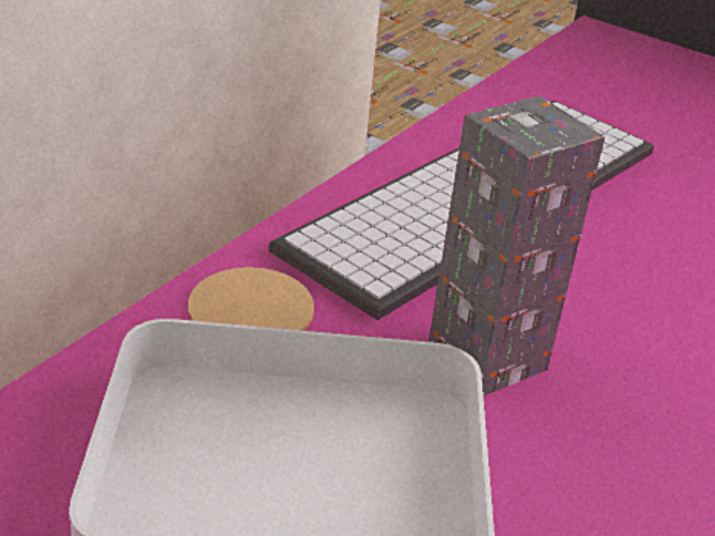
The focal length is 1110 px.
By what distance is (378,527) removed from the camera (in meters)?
0.727

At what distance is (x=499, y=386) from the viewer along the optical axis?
85.2 centimetres

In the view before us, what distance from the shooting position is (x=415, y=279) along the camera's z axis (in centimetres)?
94.1

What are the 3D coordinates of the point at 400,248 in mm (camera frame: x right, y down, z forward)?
(37, -17, 971)

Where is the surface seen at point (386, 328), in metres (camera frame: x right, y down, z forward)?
(0.024, 0.049, 0.905)

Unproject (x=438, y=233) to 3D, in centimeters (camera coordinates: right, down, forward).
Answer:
(7.3, -3.1, 100.0)

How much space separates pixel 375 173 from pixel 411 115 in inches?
66.69

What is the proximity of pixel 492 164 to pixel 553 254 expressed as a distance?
3.47 inches

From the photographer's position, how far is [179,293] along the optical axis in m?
0.920

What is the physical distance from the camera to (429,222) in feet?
3.312

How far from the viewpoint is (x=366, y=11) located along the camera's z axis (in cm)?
167.0

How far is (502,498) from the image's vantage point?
76.2cm

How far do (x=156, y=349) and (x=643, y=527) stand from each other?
1.217ft

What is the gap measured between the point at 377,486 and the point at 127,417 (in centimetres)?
18.7

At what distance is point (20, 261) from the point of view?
4.120 ft

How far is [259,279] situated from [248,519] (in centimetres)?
26.7

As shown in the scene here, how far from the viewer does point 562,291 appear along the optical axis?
0.831 m
